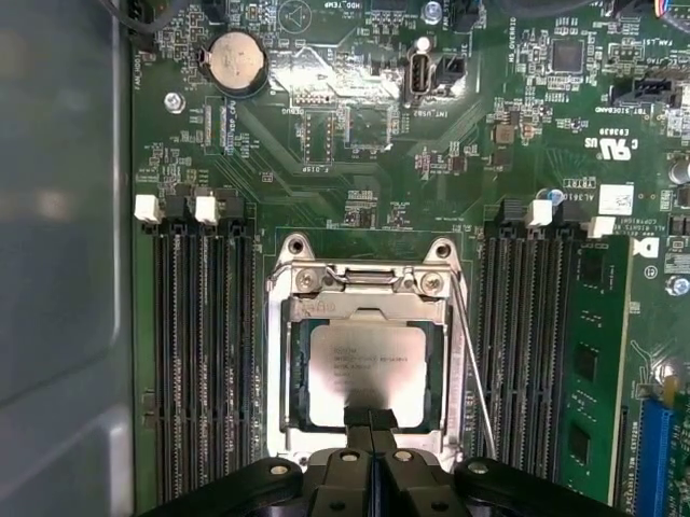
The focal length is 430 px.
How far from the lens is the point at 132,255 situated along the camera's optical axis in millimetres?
163

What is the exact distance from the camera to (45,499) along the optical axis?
12.5 centimetres

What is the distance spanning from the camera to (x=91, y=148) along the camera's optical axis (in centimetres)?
14.1

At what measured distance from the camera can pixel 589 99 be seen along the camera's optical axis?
0.162m

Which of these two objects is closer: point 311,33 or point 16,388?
point 16,388

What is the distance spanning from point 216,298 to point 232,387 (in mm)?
35

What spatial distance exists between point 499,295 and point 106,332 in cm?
14.7

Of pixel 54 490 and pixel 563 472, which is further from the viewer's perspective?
pixel 563 472

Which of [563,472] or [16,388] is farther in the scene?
[563,472]

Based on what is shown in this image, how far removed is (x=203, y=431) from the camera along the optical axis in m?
0.168

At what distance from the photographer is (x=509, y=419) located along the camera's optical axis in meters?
0.168

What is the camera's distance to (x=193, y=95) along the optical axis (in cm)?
16.0

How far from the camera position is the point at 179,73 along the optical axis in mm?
159

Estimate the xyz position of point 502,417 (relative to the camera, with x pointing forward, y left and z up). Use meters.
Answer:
(0.168, -0.063, -0.061)

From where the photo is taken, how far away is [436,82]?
159 millimetres

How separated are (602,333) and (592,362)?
0.012m

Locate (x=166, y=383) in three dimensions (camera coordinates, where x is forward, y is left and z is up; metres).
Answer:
(0.166, 0.070, -0.047)

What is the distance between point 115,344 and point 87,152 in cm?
6.9

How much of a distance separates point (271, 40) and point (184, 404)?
0.144 m

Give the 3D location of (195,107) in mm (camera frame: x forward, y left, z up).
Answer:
(160, 56, 59)

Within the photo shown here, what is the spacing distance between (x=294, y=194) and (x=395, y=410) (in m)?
0.090
